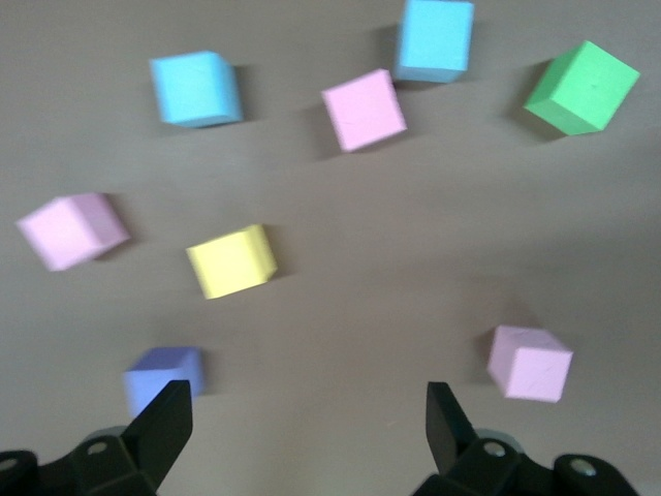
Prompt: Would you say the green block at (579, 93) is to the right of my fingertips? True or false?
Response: True.

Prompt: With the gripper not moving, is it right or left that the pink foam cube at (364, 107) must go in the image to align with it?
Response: Left.

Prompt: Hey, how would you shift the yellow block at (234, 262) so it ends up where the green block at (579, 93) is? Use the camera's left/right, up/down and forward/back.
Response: Right: 34.3 centimetres / up: 16.5 centimetres / back: 4.4 centimetres.

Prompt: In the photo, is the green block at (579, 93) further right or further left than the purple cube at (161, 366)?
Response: Right.

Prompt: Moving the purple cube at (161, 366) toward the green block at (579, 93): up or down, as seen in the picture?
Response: Up.

